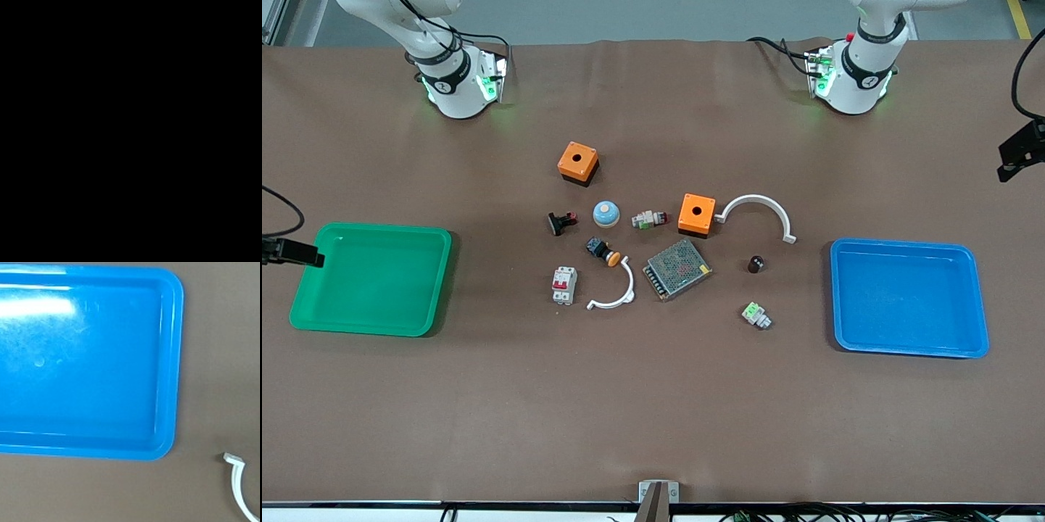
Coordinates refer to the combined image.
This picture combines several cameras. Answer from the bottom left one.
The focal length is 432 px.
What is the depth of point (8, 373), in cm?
62.7
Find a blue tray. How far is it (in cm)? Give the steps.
Location: (172, 366)
Edges: (56, 455), (62, 266)
Size in pixels = sqrt((62 - 56)**2 + (455 - 266)**2) = 189 px
True size ~ 26.0 cm
Distance = focal length * true size / size in pixels = 432 * 26.0 / 189 = 59.4 cm
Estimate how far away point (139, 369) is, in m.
0.616
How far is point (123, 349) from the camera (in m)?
0.614
